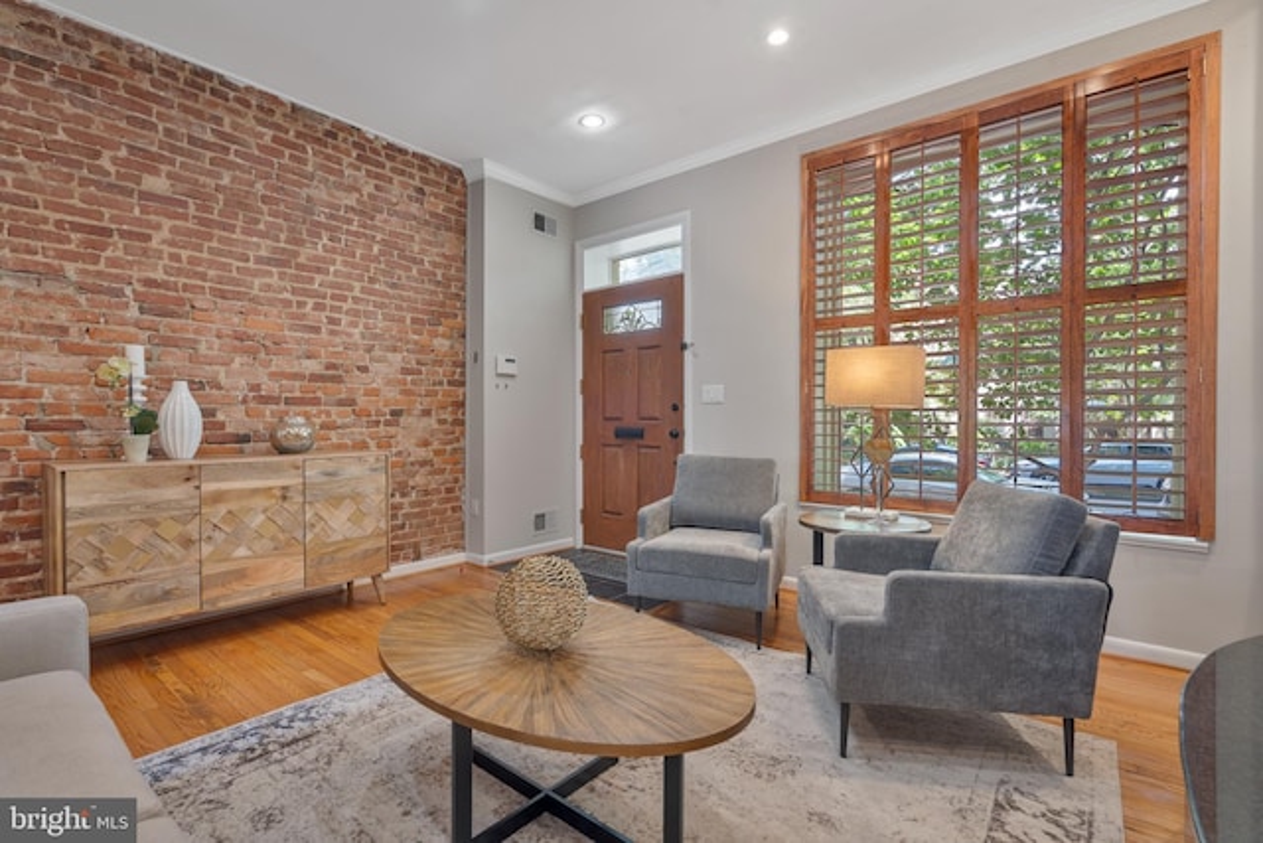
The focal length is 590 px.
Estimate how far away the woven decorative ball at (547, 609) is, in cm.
152.5
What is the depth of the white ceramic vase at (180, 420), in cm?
276.4
